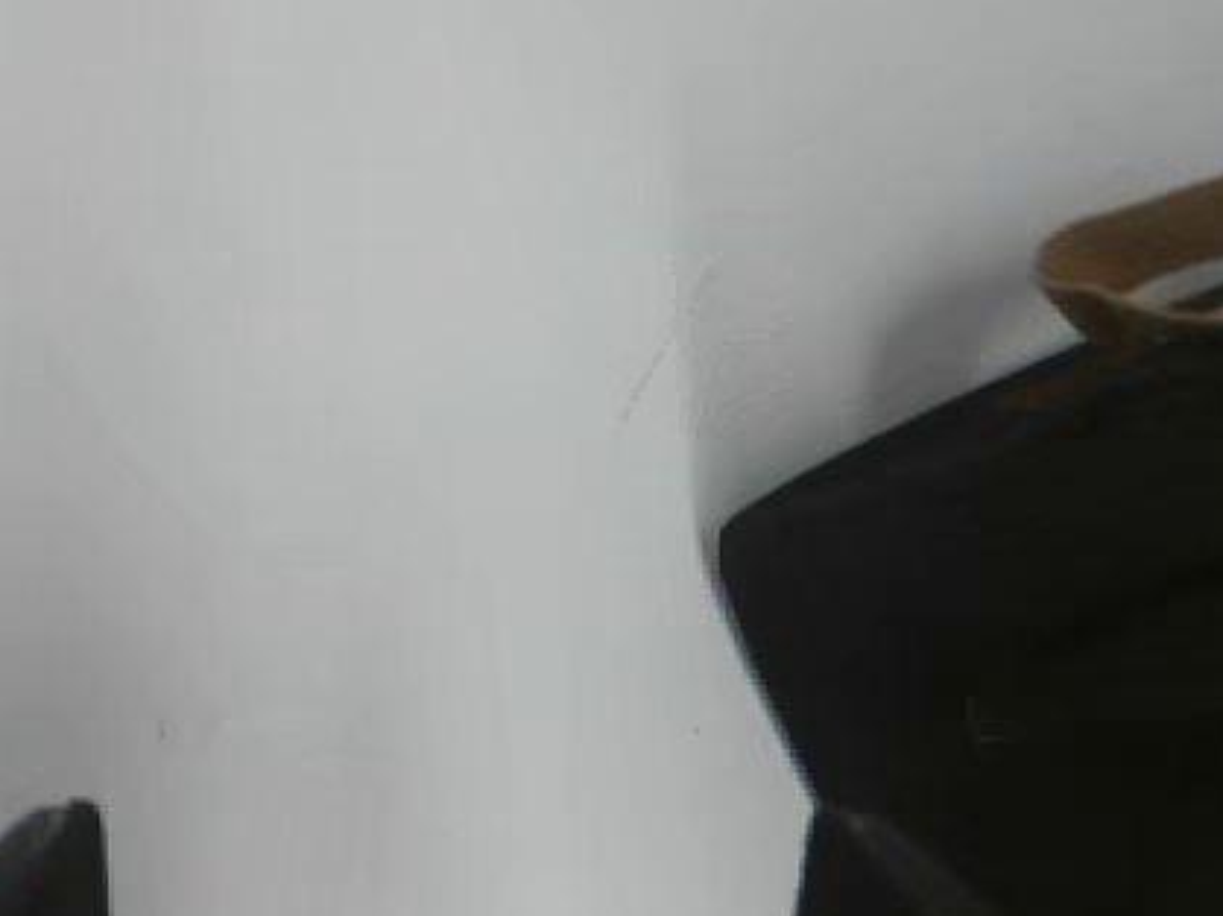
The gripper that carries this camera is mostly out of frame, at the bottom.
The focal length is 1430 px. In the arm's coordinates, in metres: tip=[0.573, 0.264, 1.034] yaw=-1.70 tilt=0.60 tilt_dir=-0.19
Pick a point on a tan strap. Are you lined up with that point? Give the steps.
Tan strap: at (1195, 244)
Going straight down, the gripper lands at: (385, 879)
Error right in the picture ≈ 0.210 m
Error up in the picture ≈ 0.165 m
Picture right, in the arm's axes = (cos(yaw), sin(yaw)) = (cos(-1.70), sin(-1.70)) = (-0.129, -0.992)
Picture up, in the arm's axes = (-sin(yaw), cos(yaw)) = (0.992, -0.129)
Move = error right × picture right + error up × picture up = 0.210 × (-0.129, -0.992) + 0.165 × (0.992, -0.129) = (0.137, -0.230) m
Goal = tip + move = (0.573, 0.264) + (0.137, -0.230) = (0.710, 0.034) m
Distance to move = √(0.137² + (-0.230)²) = 0.268 m
Lined up (within 0.02 m)? 0.268 ≥ 0.02, so no
